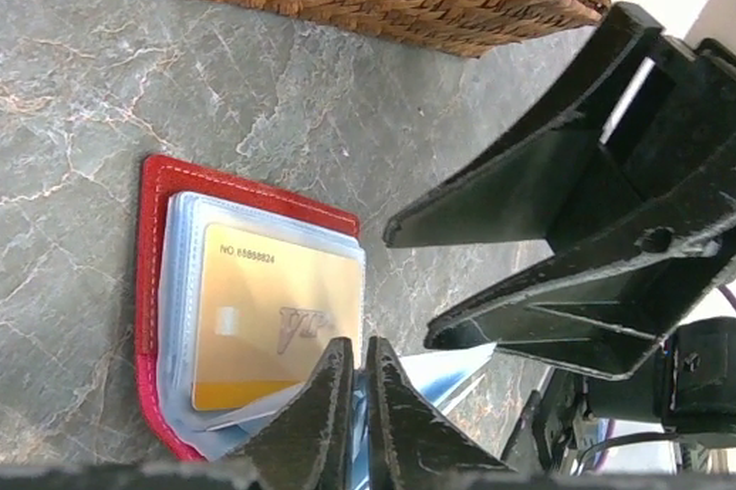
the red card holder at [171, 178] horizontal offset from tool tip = 2.2 inches to the left
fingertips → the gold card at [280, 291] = 2.5 inches
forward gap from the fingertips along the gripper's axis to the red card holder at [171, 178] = 2.3 inches
